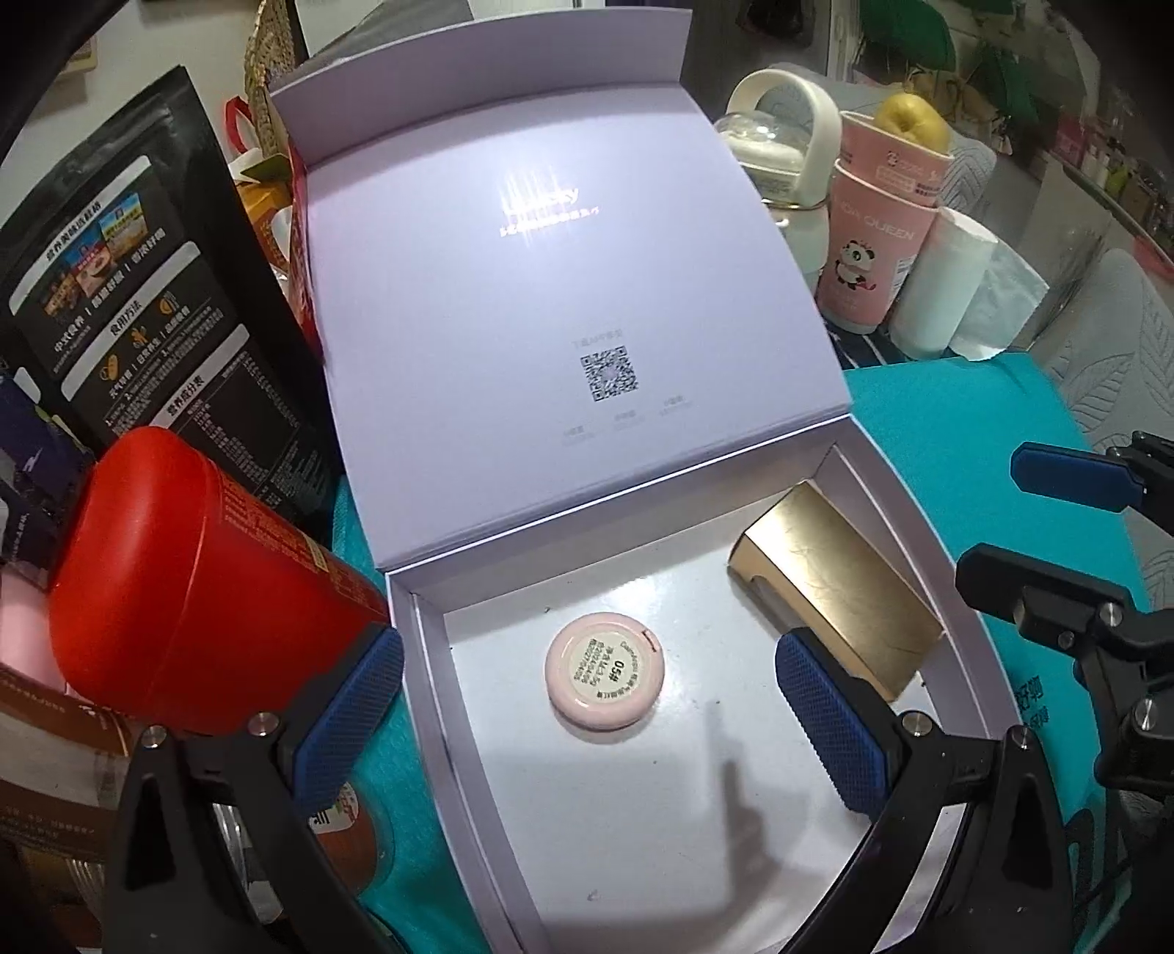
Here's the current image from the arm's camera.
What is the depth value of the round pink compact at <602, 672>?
around 17.0 centimeters
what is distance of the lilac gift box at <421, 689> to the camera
around 15.2 centimeters
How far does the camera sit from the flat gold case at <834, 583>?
around 16.3 centimeters
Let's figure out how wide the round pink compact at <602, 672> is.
around 4.8 centimeters
